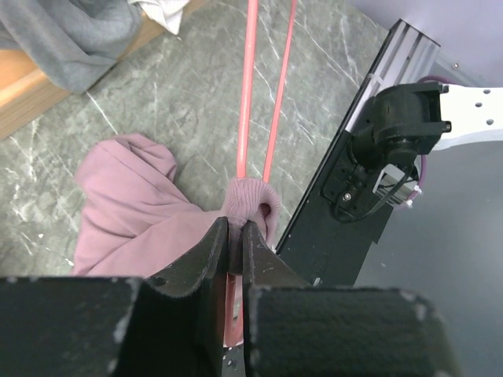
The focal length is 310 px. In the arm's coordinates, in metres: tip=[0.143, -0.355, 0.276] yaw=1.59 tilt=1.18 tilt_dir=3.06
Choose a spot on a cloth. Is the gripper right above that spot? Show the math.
Cloth: pixel (74, 38)
Spot straight below the gripper: (198, 259)
Gap right in the picture ≈ -0.153 m
Gap up in the picture ≈ 0.222 m
Picture right, in the arm's axes = (cos(yaw), sin(yaw)) = (cos(1.59), sin(1.59)) = (-0.019, 1.000)
Picture up, in the arm's axes = (-sin(yaw), cos(yaw)) = (-1.000, -0.019)
Move = gap right × picture right + gap up × picture up = -0.153 × (-0.019, 1.000) + 0.222 × (-1.000, -0.019) = (-0.219, -0.157) m
Goal = tip + move = (0.143, -0.355) + (-0.219, -0.157) = (-0.076, -0.512) m
Distance to move = √((-0.219)² + (-0.157)²) = 0.269 m
Lined up (within 0.02 m)? 0.269 ≥ 0.02, so no
